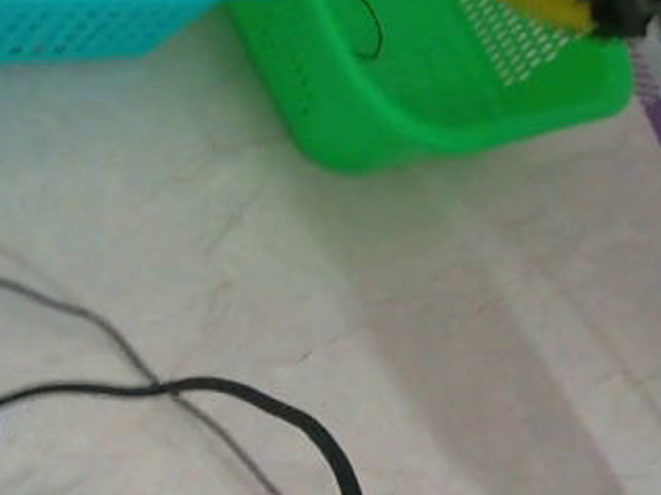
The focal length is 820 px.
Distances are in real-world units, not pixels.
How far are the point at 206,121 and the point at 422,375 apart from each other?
7.33 inches

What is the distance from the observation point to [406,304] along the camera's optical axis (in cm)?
47.7

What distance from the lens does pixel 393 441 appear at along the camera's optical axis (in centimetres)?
42.9

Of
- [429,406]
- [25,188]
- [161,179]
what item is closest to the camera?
[25,188]

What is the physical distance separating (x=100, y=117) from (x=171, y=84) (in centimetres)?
5.1

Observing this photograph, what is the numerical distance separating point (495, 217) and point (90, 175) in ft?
0.909

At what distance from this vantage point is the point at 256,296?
0.423 meters

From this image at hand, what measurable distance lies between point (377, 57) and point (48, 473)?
0.344 metres

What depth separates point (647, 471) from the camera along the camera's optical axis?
528mm

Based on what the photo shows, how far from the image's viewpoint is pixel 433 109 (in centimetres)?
56.2

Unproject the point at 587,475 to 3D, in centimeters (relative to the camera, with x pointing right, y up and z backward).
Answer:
(15.9, -14.1, -49.5)

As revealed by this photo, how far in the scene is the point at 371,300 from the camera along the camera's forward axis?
463 millimetres

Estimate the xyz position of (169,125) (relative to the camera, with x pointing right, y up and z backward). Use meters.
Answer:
(-0.086, 0.065, -0.441)

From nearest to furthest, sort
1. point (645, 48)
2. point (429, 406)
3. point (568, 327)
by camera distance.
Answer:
point (429, 406) < point (568, 327) < point (645, 48)

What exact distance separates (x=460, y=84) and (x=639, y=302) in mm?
212

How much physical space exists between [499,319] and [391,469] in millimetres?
138

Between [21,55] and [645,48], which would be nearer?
[21,55]

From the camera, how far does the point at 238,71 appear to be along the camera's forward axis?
1.590 feet

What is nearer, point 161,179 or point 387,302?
point 161,179

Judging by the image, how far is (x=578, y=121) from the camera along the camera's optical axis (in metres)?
0.486

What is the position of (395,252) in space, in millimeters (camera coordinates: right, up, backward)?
(40, -3, -491)

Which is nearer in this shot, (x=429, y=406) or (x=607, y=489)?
(x=429, y=406)

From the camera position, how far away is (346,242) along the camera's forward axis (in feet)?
1.550
